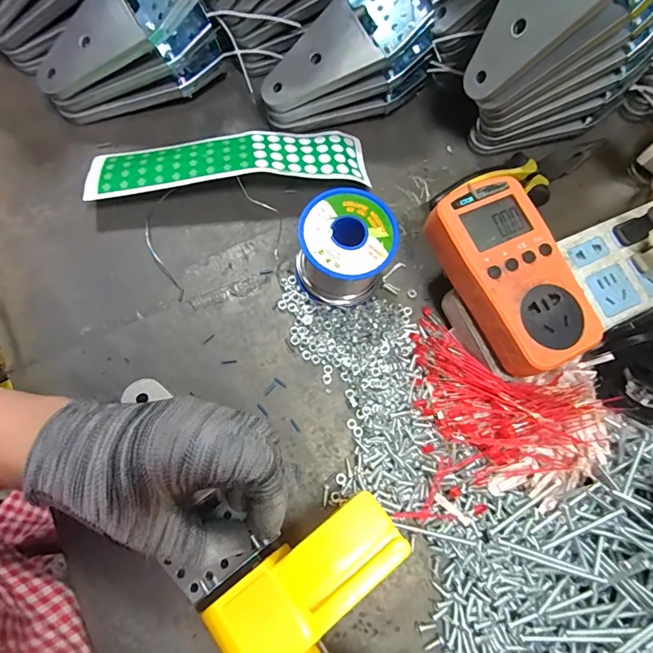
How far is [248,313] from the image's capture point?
1.097 feet

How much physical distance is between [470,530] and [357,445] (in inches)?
3.69

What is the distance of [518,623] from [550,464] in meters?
0.10

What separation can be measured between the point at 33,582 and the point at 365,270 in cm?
29.2

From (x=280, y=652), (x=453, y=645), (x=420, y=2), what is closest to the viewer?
(x=280, y=652)

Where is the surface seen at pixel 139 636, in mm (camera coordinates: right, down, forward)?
(-113, 188, 268)

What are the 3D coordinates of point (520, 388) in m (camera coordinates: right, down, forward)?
(0.132, 0.042, 0.301)

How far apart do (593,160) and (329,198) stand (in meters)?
0.28

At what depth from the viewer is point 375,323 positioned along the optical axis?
33.2 centimetres

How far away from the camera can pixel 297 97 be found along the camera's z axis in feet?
1.16

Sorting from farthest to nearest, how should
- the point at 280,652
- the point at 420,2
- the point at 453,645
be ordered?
the point at 420,2 > the point at 453,645 > the point at 280,652

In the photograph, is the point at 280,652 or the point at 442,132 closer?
the point at 280,652

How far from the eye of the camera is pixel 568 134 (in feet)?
1.32

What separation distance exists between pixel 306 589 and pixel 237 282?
21.2 centimetres

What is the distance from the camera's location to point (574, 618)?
28.1cm

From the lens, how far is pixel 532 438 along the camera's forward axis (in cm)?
29.7

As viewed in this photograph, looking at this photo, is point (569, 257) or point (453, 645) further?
point (569, 257)

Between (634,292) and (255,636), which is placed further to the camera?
(634,292)

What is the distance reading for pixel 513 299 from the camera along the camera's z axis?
0.908 ft

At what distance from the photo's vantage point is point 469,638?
0.28 meters

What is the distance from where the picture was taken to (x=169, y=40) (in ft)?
1.10

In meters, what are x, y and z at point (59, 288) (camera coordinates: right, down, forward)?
(-0.199, -0.028, 0.330)

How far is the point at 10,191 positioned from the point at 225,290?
0.619 feet
